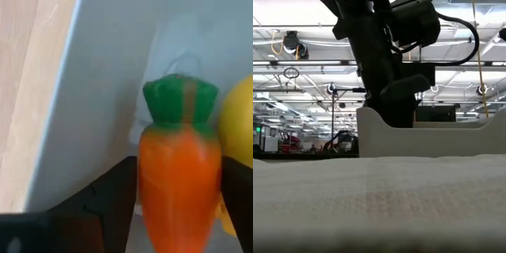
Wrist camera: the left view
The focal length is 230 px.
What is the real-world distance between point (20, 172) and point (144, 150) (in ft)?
0.329

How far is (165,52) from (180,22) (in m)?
0.020

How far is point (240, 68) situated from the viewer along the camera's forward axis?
125 mm

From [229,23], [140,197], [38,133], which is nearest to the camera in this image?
[140,197]

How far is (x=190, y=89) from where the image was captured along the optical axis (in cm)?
8.7

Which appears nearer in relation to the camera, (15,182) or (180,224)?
(180,224)

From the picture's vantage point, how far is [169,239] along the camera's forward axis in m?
0.087

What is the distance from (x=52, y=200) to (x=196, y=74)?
0.119m

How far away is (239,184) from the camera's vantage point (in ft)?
0.257

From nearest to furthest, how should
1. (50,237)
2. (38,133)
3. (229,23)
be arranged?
(50,237)
(229,23)
(38,133)

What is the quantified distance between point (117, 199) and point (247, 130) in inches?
2.56

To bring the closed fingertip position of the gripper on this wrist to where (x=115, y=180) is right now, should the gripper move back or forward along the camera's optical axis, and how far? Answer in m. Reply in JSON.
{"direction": "back", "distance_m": 0.027}

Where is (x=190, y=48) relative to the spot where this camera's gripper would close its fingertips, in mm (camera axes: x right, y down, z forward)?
(12, -66, 24)

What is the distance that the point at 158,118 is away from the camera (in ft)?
0.310

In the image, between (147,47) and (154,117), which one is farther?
(147,47)

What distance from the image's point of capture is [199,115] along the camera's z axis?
9.0 centimetres

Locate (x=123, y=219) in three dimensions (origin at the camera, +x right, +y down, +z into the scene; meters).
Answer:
(-0.001, 0.033, 0.081)

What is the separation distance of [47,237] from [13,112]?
0.137m

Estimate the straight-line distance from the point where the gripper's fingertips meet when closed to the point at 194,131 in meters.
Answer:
0.027

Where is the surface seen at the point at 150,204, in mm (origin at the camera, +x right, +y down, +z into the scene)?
(10, 31, 90)

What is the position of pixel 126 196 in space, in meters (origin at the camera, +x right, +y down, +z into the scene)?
(0.000, 0.025, 0.083)

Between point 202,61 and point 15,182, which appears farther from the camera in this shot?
point 15,182

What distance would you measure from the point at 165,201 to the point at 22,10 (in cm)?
14.9

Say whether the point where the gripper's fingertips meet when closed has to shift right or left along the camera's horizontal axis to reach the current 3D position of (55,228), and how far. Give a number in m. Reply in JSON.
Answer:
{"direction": "left", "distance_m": 0.038}

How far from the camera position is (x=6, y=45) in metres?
0.159

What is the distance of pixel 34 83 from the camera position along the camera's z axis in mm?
155

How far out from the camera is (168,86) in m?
0.089
